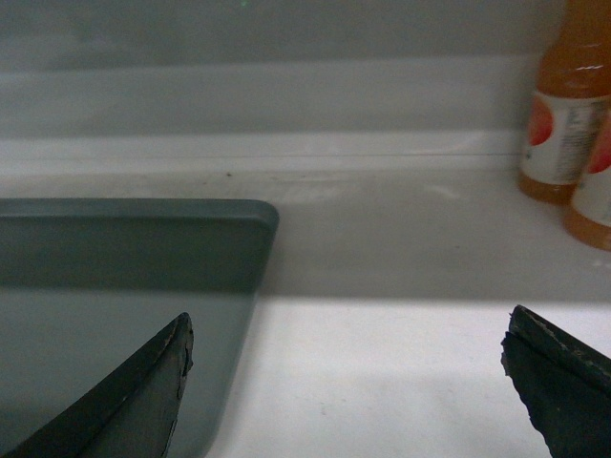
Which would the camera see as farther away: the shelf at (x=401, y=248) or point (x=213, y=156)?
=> Point (x=213, y=156).
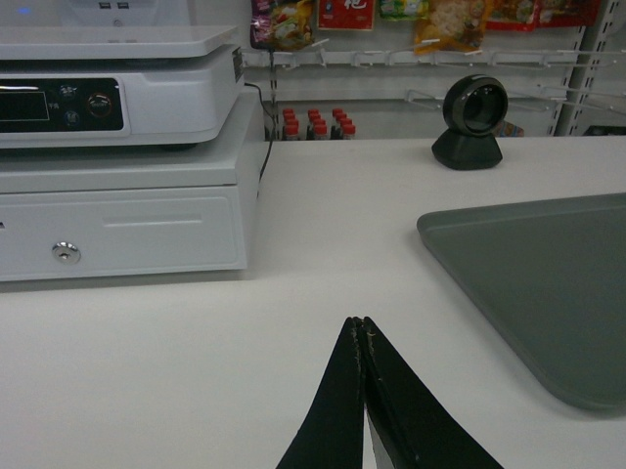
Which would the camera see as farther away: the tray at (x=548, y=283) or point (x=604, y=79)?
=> Point (x=604, y=79).
